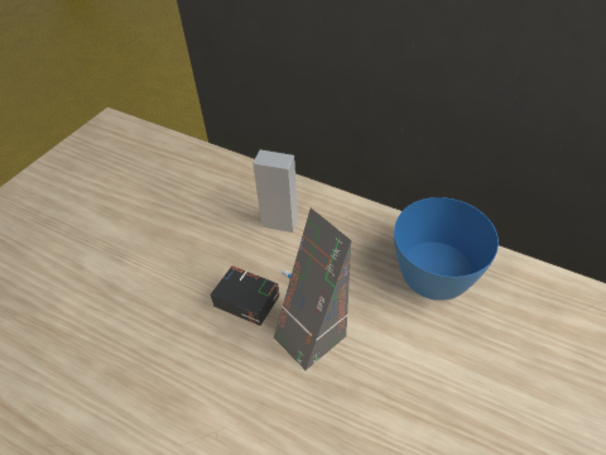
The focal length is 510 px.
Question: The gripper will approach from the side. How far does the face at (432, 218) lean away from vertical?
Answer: 13°

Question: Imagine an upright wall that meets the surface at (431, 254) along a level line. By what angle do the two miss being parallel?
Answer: 90°

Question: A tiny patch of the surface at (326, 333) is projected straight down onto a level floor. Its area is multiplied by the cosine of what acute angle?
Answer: 89°

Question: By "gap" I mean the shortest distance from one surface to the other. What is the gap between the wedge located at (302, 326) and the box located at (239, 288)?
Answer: 1.0 inches

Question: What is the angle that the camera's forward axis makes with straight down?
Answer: 41°

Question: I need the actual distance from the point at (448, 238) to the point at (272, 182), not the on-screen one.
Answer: 10.8 inches

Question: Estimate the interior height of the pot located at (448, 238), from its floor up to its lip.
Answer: 3.0 inches

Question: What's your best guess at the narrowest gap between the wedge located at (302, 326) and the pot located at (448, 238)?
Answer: 3.9 inches

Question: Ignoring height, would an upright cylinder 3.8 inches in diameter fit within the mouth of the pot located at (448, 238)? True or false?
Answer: true

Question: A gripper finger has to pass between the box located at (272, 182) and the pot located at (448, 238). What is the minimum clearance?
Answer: 6.0 inches

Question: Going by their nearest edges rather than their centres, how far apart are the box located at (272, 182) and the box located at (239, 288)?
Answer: 3.9 inches

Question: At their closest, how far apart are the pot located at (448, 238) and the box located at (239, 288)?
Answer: 6.4 inches

